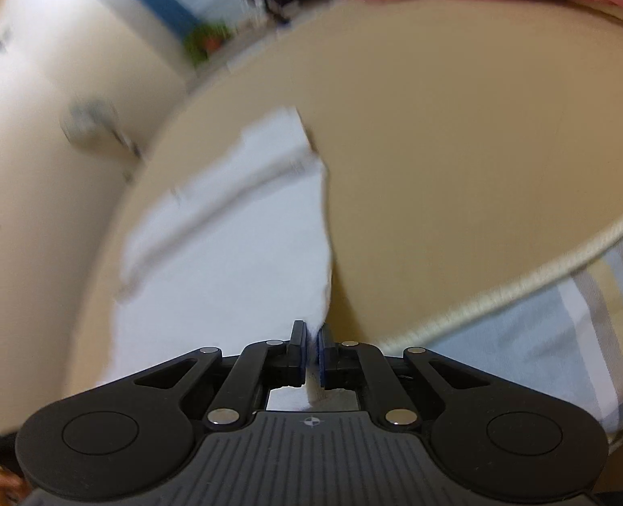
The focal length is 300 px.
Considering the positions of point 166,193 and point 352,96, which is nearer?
point 352,96

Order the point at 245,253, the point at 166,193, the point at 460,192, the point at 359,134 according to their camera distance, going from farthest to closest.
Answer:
the point at 166,193 → the point at 359,134 → the point at 245,253 → the point at 460,192

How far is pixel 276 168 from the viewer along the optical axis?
1.357 ft

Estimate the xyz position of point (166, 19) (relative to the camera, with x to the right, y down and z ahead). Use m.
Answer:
(-1.214, -1.957, 1.756)

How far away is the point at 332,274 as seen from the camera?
27.4cm

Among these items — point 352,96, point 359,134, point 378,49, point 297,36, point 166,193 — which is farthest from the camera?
point 297,36

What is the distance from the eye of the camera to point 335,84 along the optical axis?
528 mm

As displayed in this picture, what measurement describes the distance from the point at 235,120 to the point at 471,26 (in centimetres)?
62.0

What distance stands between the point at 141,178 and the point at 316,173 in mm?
1040

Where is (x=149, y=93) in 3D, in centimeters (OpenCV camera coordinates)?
(-118.6, -117.1, 178.3)

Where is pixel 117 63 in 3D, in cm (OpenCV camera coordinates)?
(-140.5, -137.5, 154.8)

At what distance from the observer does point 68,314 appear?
132.6 centimetres

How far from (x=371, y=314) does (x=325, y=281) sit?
0.050m

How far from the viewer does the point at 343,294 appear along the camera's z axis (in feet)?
0.850

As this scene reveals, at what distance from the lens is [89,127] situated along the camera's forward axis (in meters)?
1.547

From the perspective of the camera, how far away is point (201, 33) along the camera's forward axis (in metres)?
1.781

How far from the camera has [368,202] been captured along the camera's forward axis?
30.8cm

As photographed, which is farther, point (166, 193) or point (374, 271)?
point (166, 193)

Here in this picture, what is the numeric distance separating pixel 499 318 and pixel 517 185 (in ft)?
0.409

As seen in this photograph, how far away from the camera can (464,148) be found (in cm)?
27.6

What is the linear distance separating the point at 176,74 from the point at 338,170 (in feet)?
6.779

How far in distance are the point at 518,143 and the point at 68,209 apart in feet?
7.250

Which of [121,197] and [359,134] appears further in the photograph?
[121,197]
